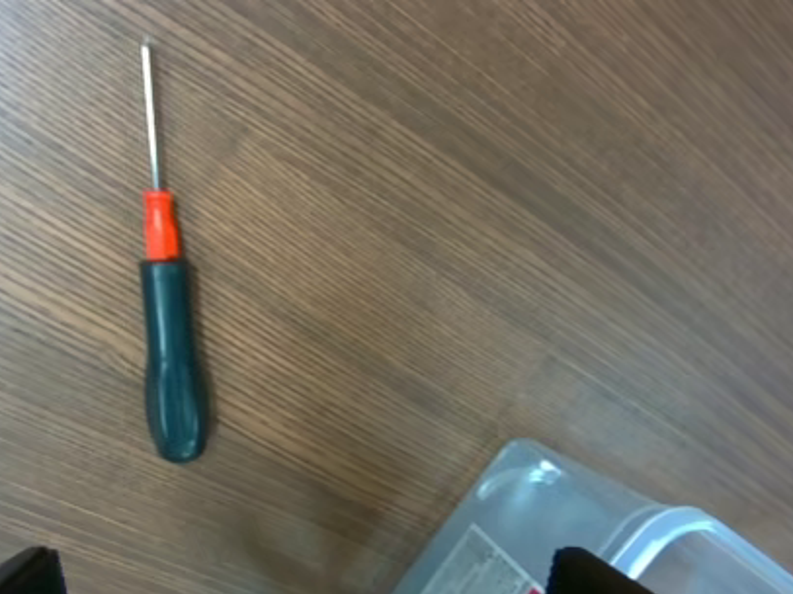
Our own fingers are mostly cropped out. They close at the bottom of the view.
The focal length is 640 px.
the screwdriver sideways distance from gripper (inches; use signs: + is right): -1.9
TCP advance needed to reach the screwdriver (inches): 5.2
